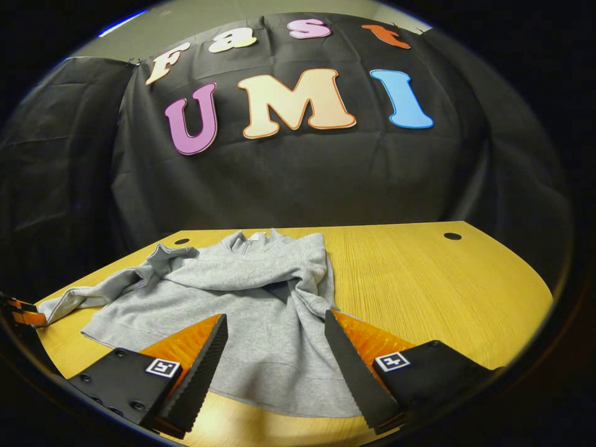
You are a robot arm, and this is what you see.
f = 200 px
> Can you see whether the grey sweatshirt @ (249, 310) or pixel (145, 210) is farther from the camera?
pixel (145, 210)
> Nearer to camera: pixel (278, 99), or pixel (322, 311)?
pixel (322, 311)
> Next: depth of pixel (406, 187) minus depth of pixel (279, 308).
38.2 cm
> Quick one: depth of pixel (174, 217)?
76.3 cm
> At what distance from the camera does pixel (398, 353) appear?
7.0 cm
